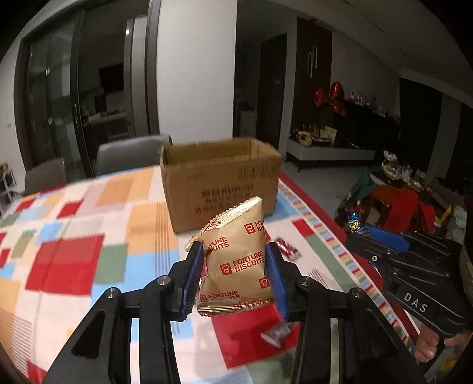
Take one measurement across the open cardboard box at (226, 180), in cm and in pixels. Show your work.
Physical size ≈ 23.0 cm
Edge pixels: (163, 190), (279, 173)
Apparent size = √((279 - 163)² + (190 - 173)²) = 117 px
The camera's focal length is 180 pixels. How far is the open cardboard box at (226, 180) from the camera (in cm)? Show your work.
Distance = focal length × physical size / apparent size = 180 × 23.0 / 117 = 35.4 cm
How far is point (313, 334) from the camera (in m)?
0.045
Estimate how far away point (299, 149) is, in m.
2.250
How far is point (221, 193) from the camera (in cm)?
34.8
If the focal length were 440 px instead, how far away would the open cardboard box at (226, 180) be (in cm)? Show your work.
Distance = focal length × physical size / apparent size = 440 × 23.0 / 117 = 86.5 cm
